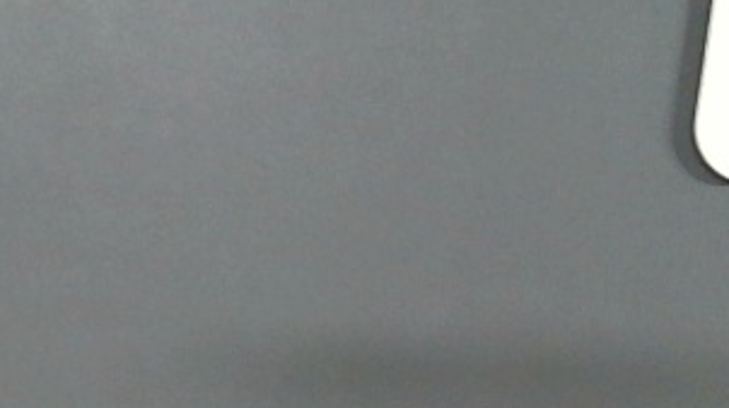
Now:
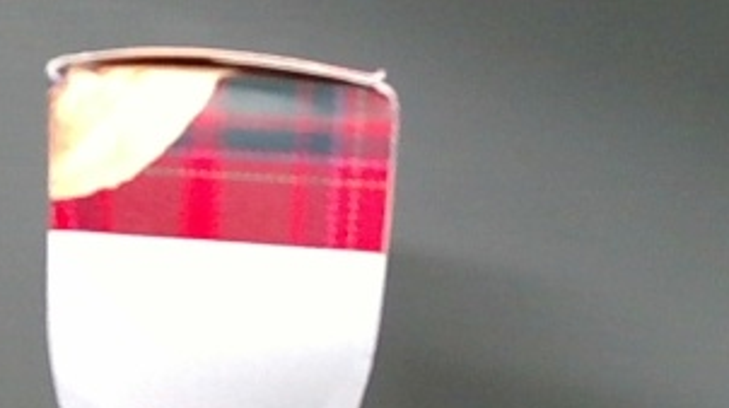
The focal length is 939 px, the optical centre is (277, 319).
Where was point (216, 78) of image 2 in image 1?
out of view
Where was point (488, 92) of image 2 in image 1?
out of view
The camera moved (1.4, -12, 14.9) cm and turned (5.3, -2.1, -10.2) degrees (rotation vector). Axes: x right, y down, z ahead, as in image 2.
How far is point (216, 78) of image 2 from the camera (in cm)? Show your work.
Same point in image 1: out of view, so can't triangulate
Depth ~ 11.2 cm
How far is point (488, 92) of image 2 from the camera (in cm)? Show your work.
Same point in image 1: out of view, so can't triangulate
Depth ~ 38.2 cm
